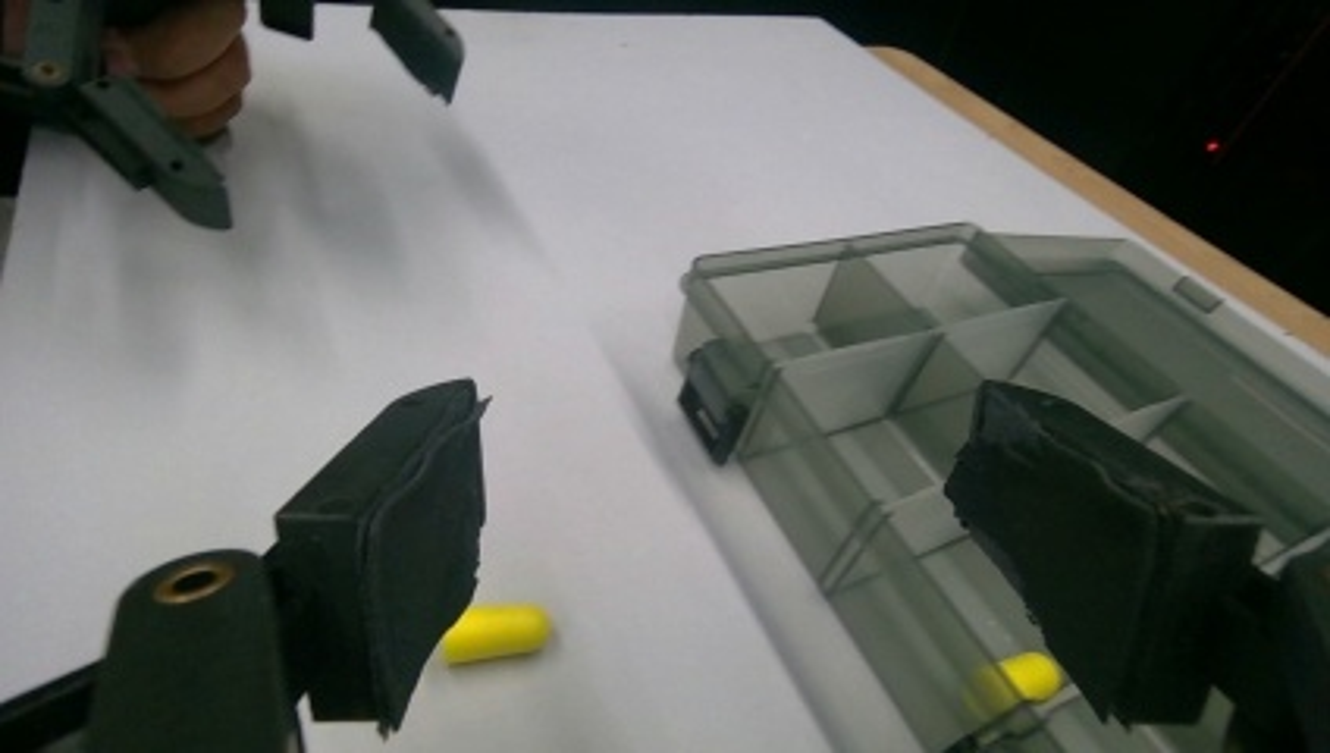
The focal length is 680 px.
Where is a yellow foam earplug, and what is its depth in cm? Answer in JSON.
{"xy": [497, 632], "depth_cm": 15.3}
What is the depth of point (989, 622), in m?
0.189
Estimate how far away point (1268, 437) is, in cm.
26.9
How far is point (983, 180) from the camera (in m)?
0.396
